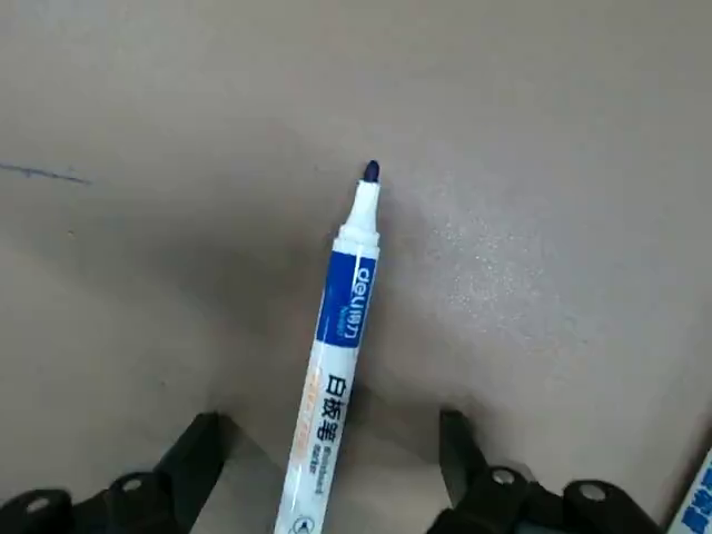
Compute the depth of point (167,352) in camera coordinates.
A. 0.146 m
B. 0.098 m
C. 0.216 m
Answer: A. 0.146 m
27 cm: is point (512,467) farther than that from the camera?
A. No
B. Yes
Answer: A. No
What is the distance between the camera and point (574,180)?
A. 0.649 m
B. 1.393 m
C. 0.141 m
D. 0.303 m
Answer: C. 0.141 m
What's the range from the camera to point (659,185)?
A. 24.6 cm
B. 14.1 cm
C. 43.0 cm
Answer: B. 14.1 cm
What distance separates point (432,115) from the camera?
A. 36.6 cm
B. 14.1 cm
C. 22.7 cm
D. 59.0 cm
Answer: B. 14.1 cm
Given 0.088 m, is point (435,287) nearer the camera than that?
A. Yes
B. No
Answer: B. No
